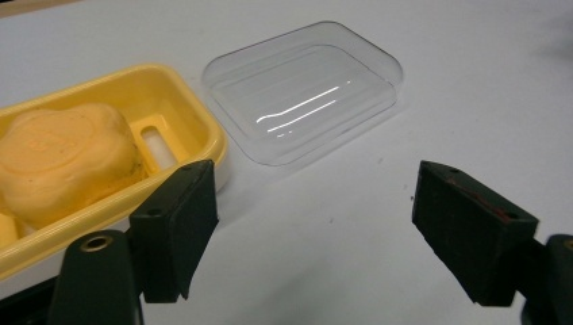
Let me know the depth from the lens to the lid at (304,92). about 22.0 cm
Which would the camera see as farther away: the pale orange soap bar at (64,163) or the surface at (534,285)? the pale orange soap bar at (64,163)
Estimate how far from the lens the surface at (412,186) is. about 17.2 cm
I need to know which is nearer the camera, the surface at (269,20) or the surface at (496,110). the surface at (496,110)
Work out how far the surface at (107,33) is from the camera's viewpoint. about 26.4 cm
